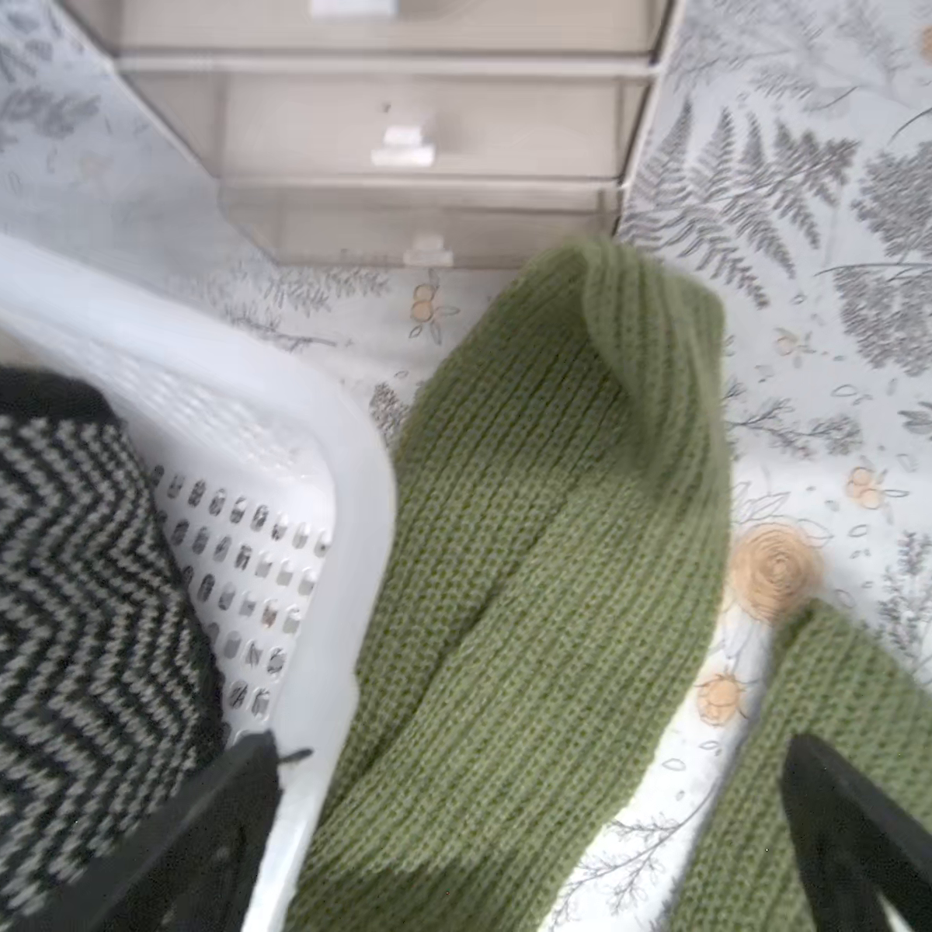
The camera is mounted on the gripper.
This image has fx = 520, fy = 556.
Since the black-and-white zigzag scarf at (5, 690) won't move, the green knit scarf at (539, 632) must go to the left in the image to meet it.
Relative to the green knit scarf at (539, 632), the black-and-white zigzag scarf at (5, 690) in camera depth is closer.
